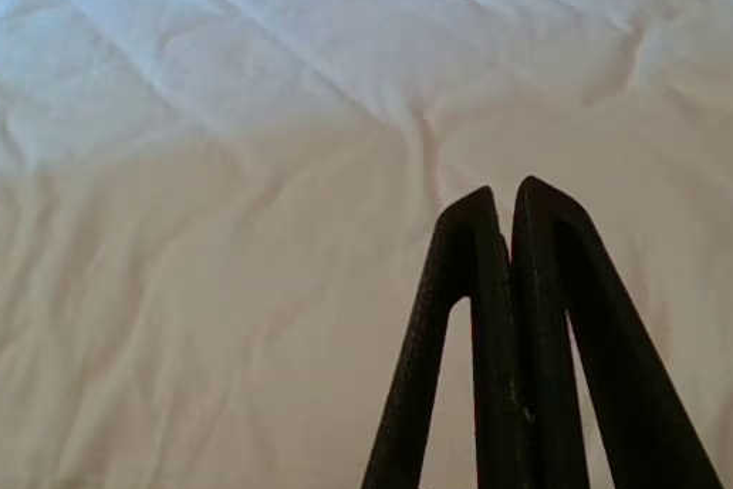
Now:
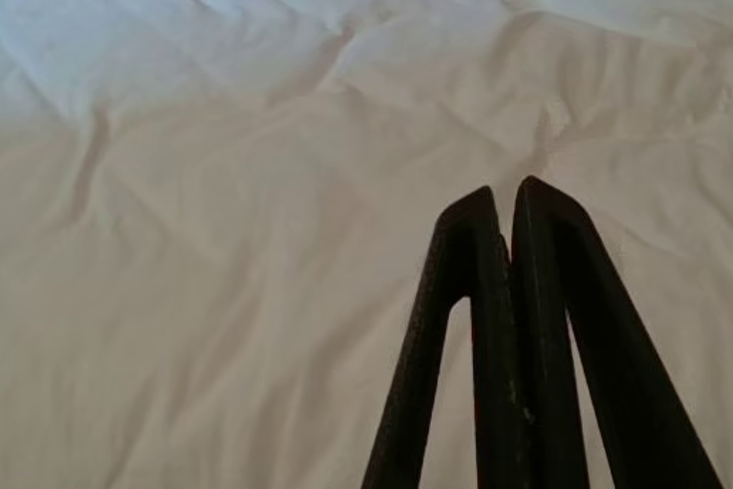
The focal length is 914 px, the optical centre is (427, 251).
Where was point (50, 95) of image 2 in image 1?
[359, 95]
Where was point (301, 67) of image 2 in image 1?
[609, 66]
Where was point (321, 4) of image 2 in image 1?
[600, 2]
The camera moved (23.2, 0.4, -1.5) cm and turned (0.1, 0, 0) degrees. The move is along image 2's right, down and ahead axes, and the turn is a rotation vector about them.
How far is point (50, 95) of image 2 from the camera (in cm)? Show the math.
Same point in image 1: (359, 95)
Lens distortion: small
Corrected for the turn = (359, 95) rotated by (-0.1, 0, 0) degrees = (359, 97)
Shift in x = 359 - 50 = 309 px
Pixels from centre = 359 - 427 = -68 px
Depth = (focal length × move right - pixels from centre × move ahead) / shift = (914 × 23.2 - (-68) × (-1.5)) / 309 = (21204.8 - 102) / 309 = 21102.8 / 309 = 68.3 cm
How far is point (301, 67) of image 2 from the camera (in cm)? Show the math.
Same point in image 1: (609, 66)
Lens distortion: small
Corrected for the turn = (609, 66) rotated by (-0.1, 0, 0) degrees = (609, 68)
Shift in x = 609 - 301 = 308 px
Pixels from centre = 609 - 427 = 182 px
Depth = (focal length × move right - pixels from centre × move ahead) / shift = (914 × 23.2 - 182 × (-1.5)) / 308 = (21204.8 - (-273)) / 308 = 21477.8 / 308 = 69.7 cm
